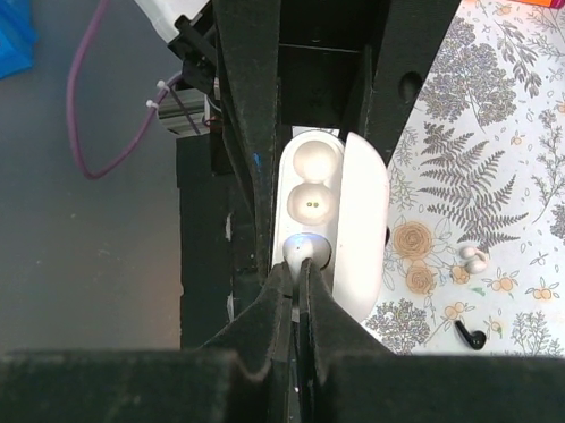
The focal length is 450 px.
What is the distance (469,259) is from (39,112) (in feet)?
1.823

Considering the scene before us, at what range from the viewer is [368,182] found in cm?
14.0

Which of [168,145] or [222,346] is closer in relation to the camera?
[222,346]

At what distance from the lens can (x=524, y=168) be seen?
0.454 m

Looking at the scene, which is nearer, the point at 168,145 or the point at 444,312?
the point at 444,312

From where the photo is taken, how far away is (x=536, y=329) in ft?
1.322

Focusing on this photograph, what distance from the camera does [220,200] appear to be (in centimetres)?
50.5

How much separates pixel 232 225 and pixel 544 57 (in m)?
0.401

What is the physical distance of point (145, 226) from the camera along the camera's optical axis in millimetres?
511

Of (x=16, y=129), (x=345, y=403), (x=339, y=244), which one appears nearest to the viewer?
(x=345, y=403)

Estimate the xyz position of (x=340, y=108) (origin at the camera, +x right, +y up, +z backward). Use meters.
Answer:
(0.025, 0.045, -0.192)

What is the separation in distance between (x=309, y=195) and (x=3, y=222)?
52.3 cm

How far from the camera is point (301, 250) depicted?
149 millimetres

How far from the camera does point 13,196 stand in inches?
21.89

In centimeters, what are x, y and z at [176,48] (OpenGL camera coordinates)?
(-9.9, 15.3, -42.1)

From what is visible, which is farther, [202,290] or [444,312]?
[202,290]

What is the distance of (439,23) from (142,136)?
0.472 metres

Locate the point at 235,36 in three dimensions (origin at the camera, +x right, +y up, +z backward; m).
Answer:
(-0.014, 0.054, -0.138)

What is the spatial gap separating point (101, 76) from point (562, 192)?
567mm

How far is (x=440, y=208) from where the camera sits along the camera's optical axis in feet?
1.498

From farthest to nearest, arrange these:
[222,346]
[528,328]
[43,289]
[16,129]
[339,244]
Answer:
[16,129] > [43,289] > [528,328] > [339,244] > [222,346]

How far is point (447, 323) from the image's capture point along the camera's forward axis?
41.9 cm

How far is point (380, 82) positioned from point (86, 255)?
0.455m
